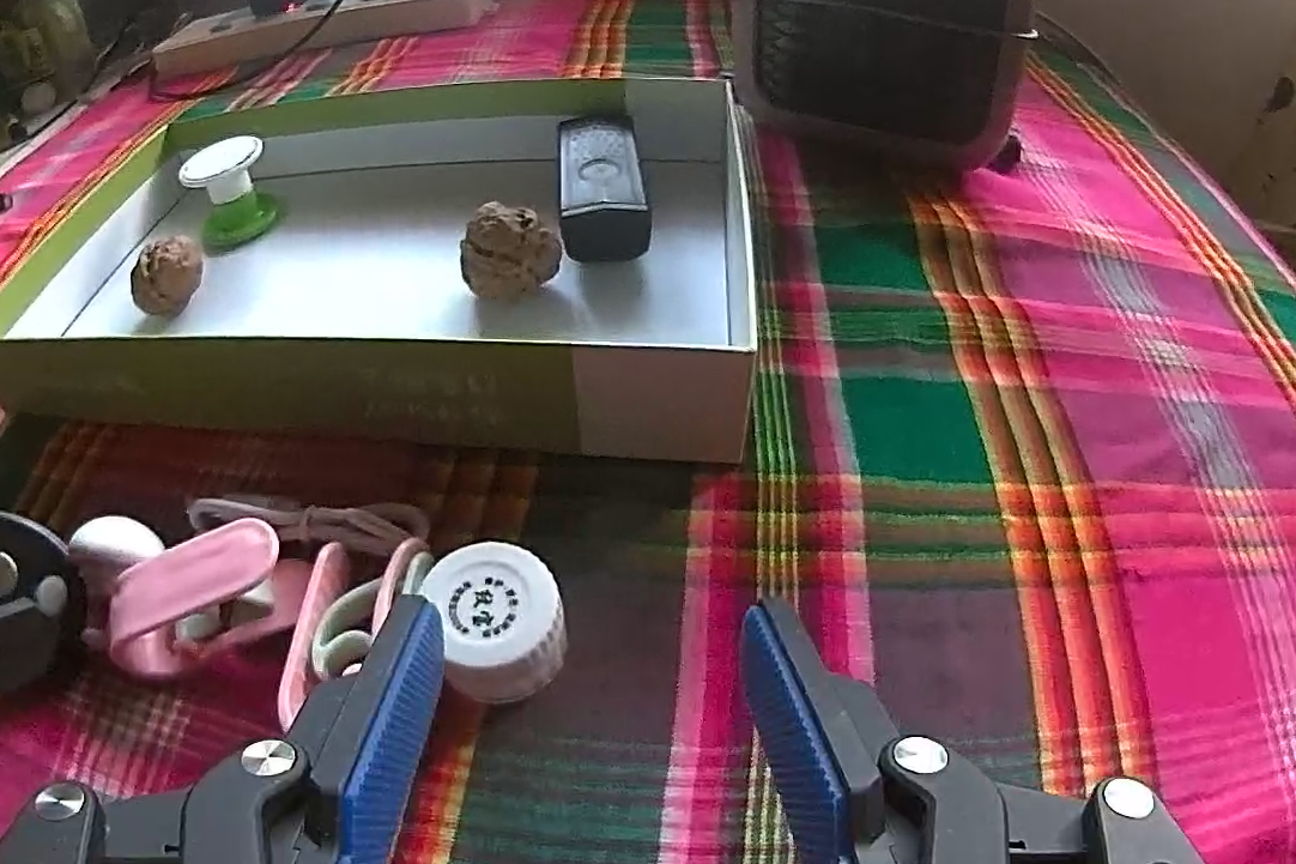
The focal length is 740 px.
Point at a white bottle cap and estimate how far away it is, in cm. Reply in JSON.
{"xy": [496, 616], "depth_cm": 12.8}
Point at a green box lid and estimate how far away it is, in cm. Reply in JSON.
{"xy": [376, 379], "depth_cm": 16.1}
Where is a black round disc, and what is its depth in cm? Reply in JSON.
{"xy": [10, 590], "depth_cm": 13.2}
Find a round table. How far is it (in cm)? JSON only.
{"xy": [1128, 405], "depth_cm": 17.4}
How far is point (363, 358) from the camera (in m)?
0.156
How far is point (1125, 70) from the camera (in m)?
0.446
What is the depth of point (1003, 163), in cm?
26.8
